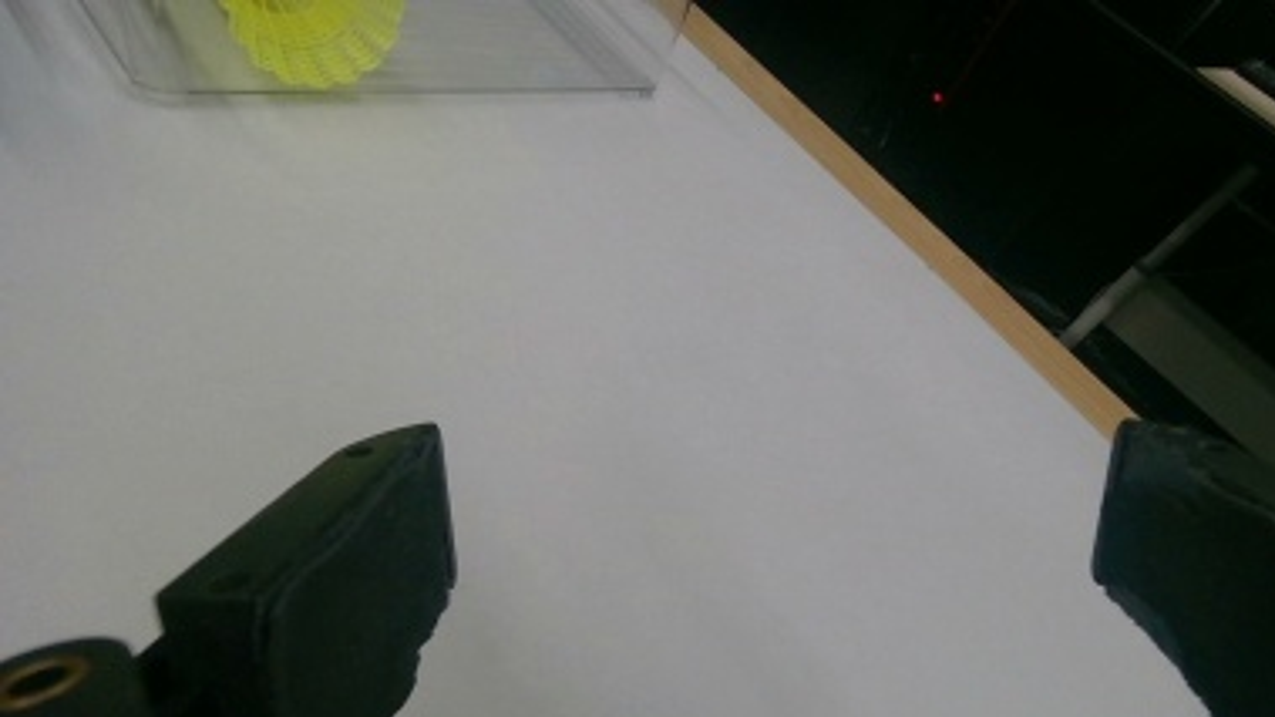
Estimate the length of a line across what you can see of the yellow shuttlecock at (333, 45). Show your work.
Real size ≈ 5.4 cm
Edge pixels: (240, 45), (391, 45)
Size in pixels = 391 - 240 = 151 px
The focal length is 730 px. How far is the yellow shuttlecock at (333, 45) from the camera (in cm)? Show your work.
Depth = focal length * real size / size in pixels = 730 * 5.4 / 151 = 26.1 cm
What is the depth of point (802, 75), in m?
1.538
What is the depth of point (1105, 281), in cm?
157.3
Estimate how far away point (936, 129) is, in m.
1.887
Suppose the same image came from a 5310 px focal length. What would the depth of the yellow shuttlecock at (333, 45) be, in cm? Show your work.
Depth = focal length * real size / size in pixels = 5310 * 5.4 / 151 = 189.9 cm
